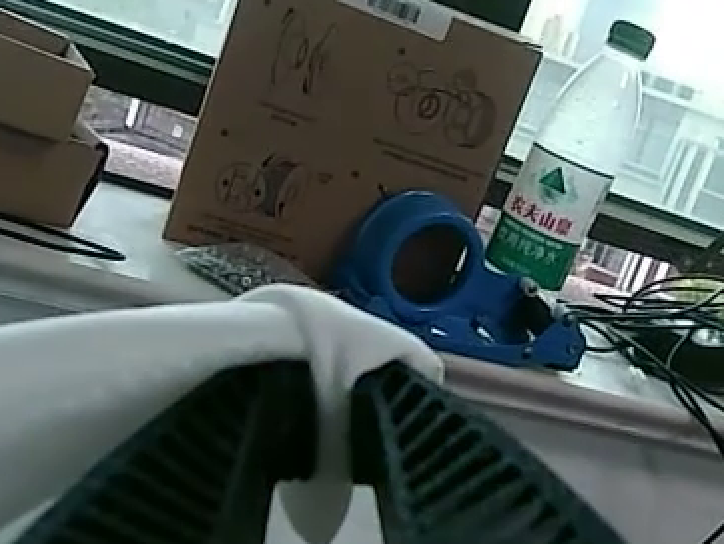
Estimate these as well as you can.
What distance is the cardboard box at [356, 114] from the camera at?
~51.0 centimetres

Roughly how far is the spot at pixel [54, 204] from the bottle at [571, 184] in the actual scene?
~32.4 centimetres

At what distance from the camera does the bottle at [571, 184] appear?
~59.1 centimetres

If I drew a straight line from the spot at pixel [320, 104] to the cardboard box at [356, 114], how long would it be?
~2.2 centimetres

how far behind the spot at pixel [328, 78], depth-wise, is the spot at pixel [615, 140]?
~9.7 centimetres

